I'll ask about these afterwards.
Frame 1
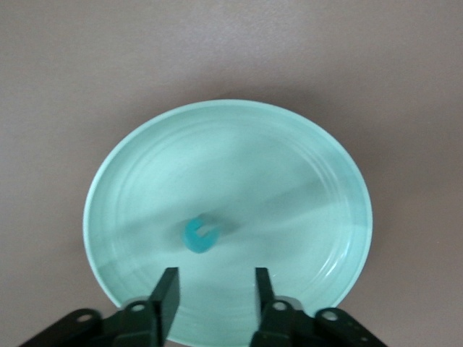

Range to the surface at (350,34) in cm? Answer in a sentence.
The estimated depth of the surface at (350,34) from the camera is 17.6cm.
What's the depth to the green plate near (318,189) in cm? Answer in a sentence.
Relative to the camera, the green plate near (318,189) sits at a depth of 19.6cm.
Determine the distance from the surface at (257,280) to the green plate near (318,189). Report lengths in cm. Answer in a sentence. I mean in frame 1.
The straight-line distance between the surface at (257,280) and the green plate near (318,189) is 8.4cm.
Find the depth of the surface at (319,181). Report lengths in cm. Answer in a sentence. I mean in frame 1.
The z-distance from the camera to the surface at (319,181) is 19.3cm.
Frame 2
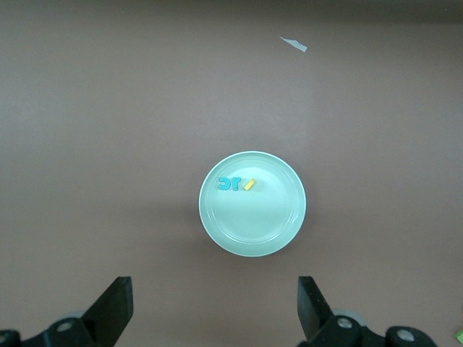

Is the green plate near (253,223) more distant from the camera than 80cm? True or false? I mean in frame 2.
False.
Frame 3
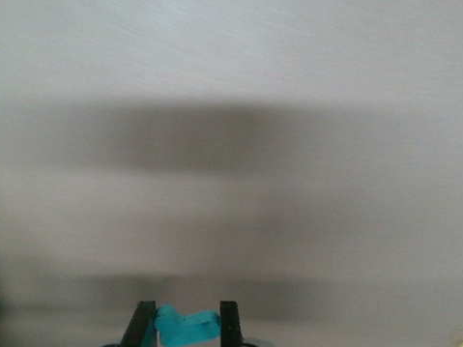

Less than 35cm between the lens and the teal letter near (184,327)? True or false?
True.
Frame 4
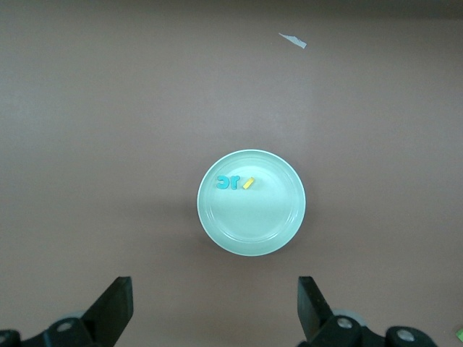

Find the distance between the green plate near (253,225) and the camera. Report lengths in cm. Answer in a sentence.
In camera coordinates, the green plate near (253,225) has a depth of 53.3cm.
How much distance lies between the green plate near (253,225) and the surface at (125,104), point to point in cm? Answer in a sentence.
Measured in 3D, the distance from the green plate near (253,225) to the surface at (125,104) is 33.5cm.
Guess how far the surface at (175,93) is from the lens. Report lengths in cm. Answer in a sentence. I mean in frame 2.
In camera coordinates, the surface at (175,93) has a depth of 53.4cm.
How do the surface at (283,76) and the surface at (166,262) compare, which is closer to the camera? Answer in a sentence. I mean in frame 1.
Between the surface at (283,76) and the surface at (166,262), the one closer to the camera is the surface at (283,76).
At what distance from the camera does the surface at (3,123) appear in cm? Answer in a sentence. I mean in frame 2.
The surface at (3,123) appears at a camera distance of 54.9cm.
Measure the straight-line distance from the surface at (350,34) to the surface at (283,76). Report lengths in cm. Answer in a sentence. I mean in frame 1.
The surface at (283,76) lies at a distance from the surface at (350,34) of about 4.8cm.
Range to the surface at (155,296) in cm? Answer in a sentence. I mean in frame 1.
Seen from the camera, the surface at (155,296) lies at a depth of 12.7cm.
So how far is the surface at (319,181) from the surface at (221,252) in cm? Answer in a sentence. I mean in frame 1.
The direct distance between the surface at (319,181) and the surface at (221,252) works out to 9.2cm.
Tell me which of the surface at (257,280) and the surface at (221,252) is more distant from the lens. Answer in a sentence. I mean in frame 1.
Looking at the surface at (257,280) and the surface at (221,252), the one further back is the surface at (221,252).
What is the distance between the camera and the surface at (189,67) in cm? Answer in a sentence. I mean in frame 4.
The photo places the surface at (189,67) at a depth of 52.3cm.
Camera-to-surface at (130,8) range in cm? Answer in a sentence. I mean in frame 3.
The surface at (130,8) sits 15.4cm from the camera.
